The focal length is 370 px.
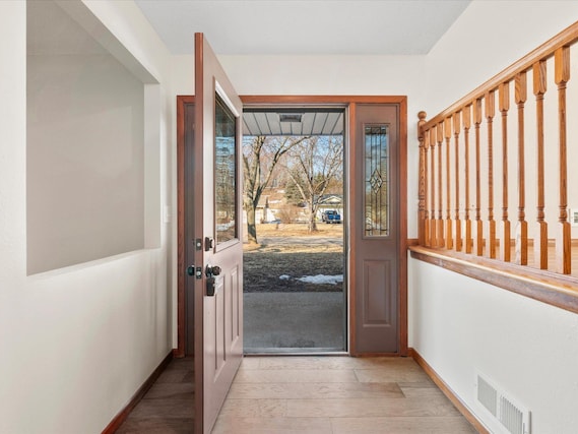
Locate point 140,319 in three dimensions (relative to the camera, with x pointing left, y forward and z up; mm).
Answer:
(987, 2471, -684)

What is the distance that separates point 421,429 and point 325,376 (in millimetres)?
805

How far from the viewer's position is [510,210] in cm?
263

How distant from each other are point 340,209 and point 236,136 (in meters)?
3.60

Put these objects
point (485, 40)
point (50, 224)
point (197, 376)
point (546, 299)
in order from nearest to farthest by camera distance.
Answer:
point (546, 299) → point (197, 376) → point (485, 40) → point (50, 224)

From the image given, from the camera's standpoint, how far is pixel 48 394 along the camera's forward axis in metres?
1.52

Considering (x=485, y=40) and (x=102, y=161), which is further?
(x=102, y=161)

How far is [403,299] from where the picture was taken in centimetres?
308

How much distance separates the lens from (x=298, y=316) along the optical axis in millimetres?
4561

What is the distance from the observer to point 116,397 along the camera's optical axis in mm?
2099

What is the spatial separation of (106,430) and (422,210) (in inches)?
103

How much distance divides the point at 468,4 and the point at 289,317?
3.59m

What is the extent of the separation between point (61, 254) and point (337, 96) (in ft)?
8.29

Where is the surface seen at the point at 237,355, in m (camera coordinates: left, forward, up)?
(0.39, 2.77, -1.04)

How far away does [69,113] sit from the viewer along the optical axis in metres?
2.86

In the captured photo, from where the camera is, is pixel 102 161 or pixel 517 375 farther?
pixel 102 161

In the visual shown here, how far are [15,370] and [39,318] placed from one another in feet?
0.65

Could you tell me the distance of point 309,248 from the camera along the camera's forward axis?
6275 mm

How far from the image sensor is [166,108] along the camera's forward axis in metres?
2.96

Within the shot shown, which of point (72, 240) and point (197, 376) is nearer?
point (197, 376)

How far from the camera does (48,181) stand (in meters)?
2.83

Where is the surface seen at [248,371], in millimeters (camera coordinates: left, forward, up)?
(306, 2794, -1172)

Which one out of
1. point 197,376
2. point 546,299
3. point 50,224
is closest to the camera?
point 546,299
